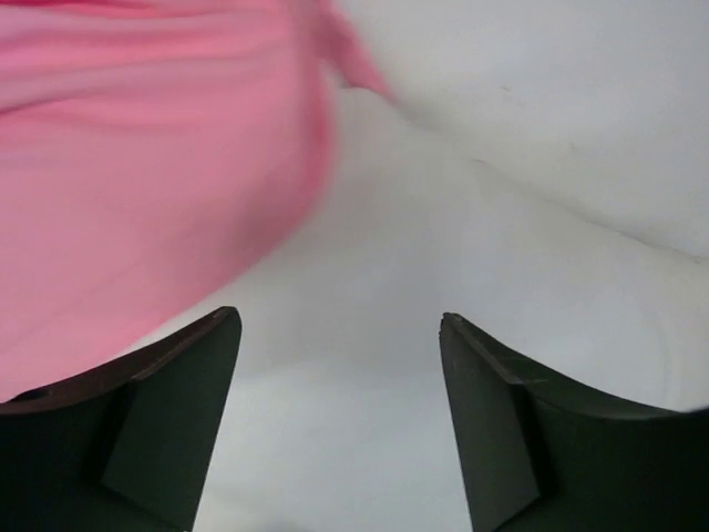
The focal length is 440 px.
Work out how far pixel x=146, y=421 is from the camera's viewpoint. Answer in centimeters. Return JSON.
=> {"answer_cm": 8.6}
I need to know: is pixel x=157, y=415 over 13 centimetres from the camera? Return JSON.
=> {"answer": false}
Tell me if pixel x=338, y=162 is beyond 23 centimetres from the camera. Return JSON.
=> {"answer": true}
